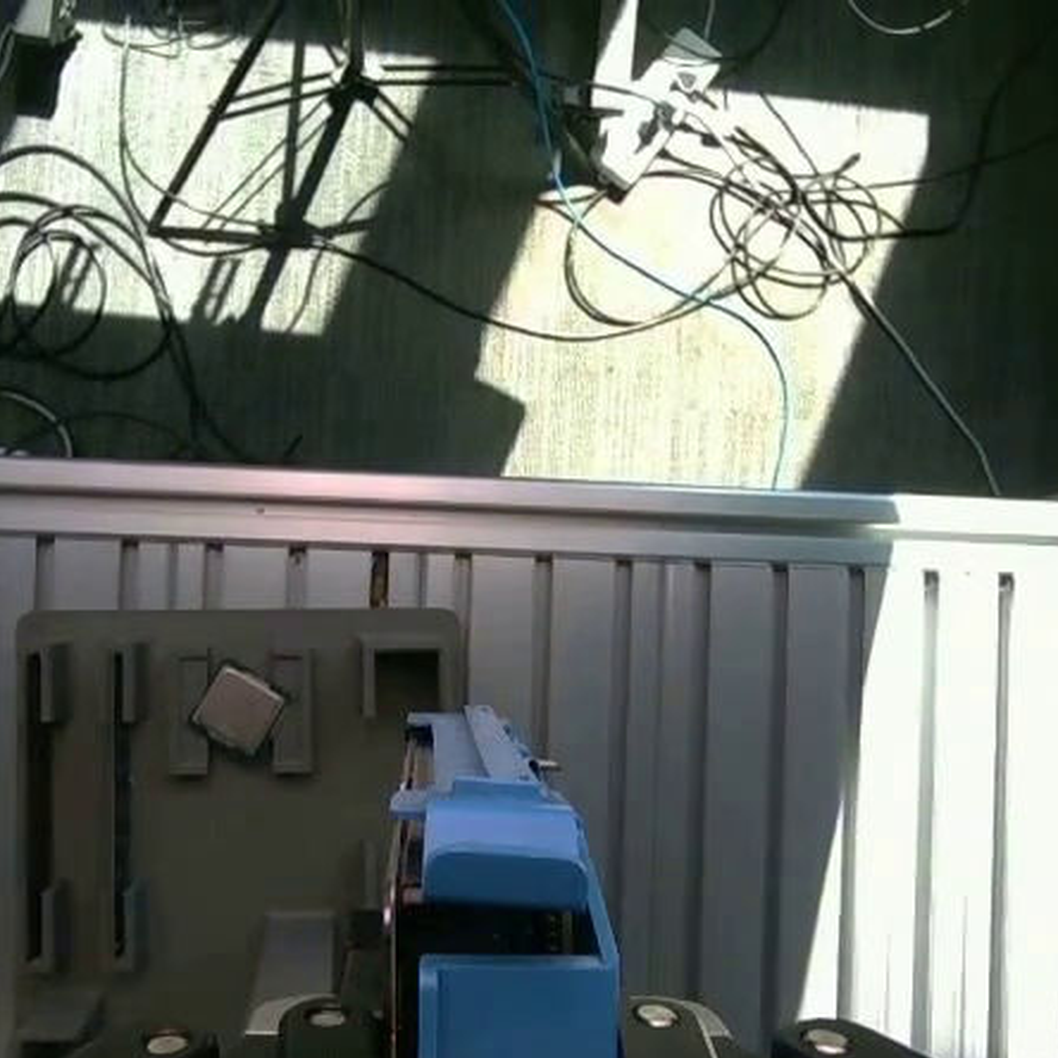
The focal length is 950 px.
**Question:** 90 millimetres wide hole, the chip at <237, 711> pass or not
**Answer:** yes

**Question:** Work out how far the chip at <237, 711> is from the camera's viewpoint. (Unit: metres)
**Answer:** Looks like 0.432 metres.

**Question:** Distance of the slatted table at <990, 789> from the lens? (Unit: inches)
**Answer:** Estimated at 18.8 inches.

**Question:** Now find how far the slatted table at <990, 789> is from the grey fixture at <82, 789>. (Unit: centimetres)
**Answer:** It's about 45.1 centimetres.

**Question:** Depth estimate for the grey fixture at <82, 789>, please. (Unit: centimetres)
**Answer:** The grey fixture at <82, 789> sits about 43.6 centimetres away.

